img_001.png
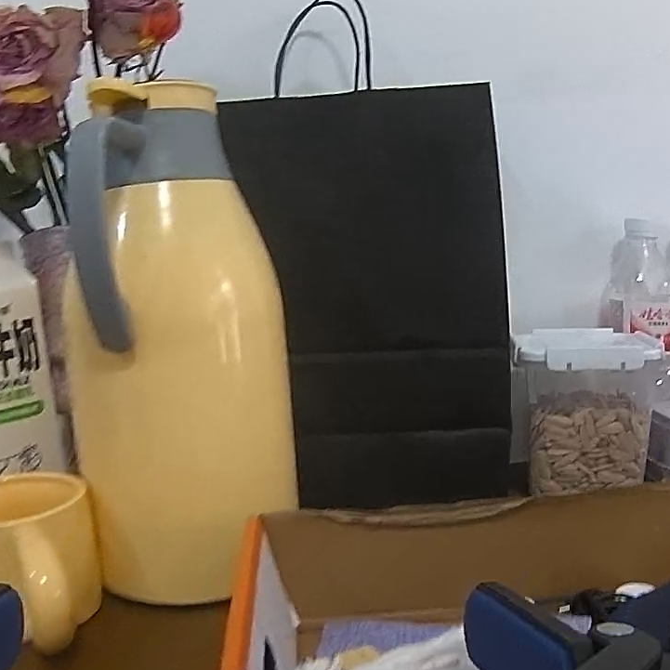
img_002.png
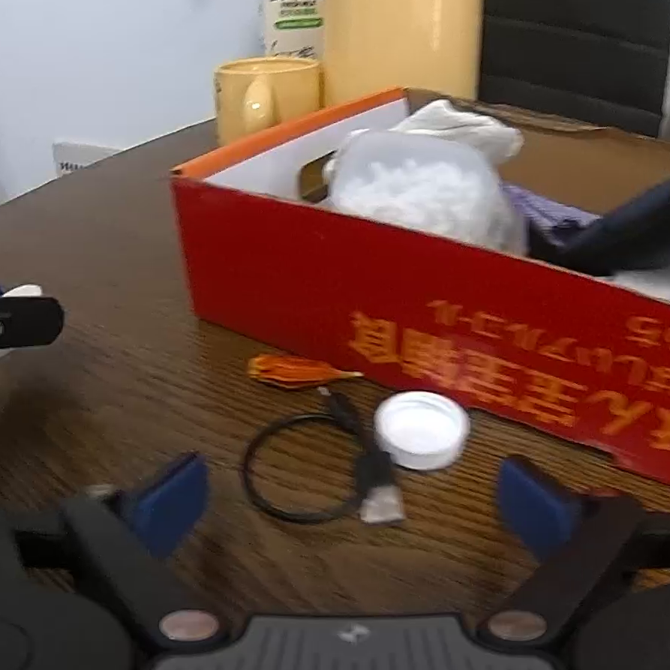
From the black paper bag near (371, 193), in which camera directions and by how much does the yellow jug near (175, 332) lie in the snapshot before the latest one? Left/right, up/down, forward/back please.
132 millimetres to the left, 119 millimetres down, 113 millimetres back
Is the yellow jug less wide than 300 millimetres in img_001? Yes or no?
Yes
